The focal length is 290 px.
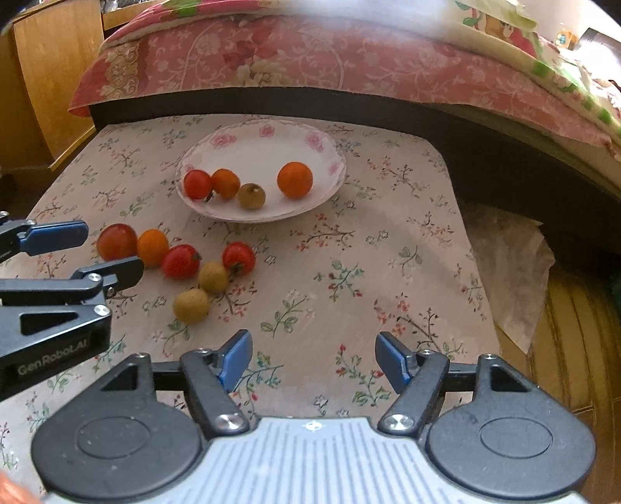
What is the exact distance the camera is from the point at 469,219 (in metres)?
0.575

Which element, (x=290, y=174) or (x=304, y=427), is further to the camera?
(x=290, y=174)

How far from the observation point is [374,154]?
1.149ft

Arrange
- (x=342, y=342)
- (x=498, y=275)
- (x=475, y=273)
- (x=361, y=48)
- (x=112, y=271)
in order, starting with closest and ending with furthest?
1. (x=112, y=271)
2. (x=342, y=342)
3. (x=475, y=273)
4. (x=361, y=48)
5. (x=498, y=275)

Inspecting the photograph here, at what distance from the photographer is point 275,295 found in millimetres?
238

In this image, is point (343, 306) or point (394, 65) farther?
point (394, 65)

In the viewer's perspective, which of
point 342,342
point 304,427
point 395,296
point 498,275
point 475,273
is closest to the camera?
point 304,427

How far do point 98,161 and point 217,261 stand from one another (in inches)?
11.84

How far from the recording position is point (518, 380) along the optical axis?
6.5 centimetres

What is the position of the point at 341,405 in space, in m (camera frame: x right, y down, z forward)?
(0.020, 0.098, 0.190)

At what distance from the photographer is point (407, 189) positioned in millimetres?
319

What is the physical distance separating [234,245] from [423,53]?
14.36 inches

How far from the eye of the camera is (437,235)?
0.282m

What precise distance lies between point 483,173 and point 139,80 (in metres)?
0.612

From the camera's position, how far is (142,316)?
0.708 feet

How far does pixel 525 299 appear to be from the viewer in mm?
559

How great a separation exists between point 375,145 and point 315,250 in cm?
19.6

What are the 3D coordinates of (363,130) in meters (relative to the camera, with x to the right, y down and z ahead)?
(0.075, -0.204, 0.387)

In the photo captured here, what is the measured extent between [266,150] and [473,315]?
29.6cm

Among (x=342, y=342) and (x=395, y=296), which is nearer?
(x=342, y=342)

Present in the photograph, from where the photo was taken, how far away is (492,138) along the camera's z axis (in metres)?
0.367

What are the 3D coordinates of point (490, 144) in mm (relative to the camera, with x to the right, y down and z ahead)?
(289, -204, 374)

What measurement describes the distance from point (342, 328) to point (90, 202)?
344mm
